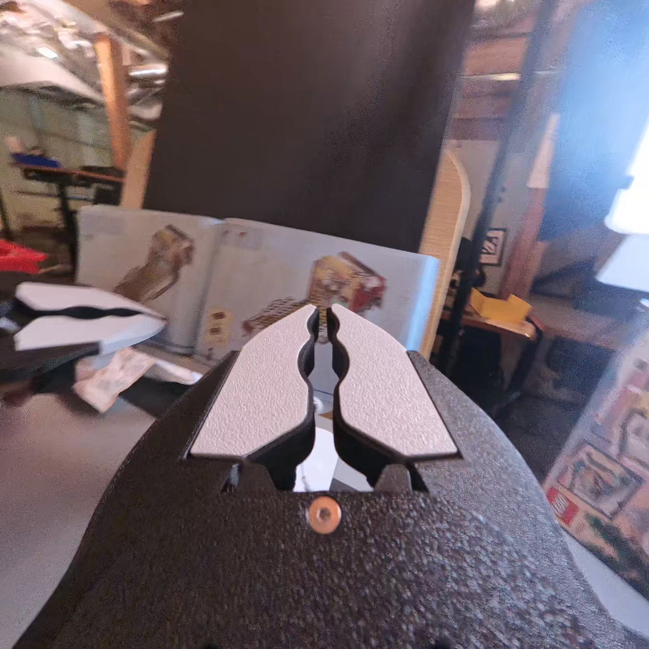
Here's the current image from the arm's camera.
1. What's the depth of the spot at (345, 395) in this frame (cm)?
7.9 cm.
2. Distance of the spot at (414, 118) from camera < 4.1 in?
No.
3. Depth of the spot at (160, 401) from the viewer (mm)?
426 mm.
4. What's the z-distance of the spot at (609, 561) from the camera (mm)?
287 mm.
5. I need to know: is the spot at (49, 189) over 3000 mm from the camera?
Yes.
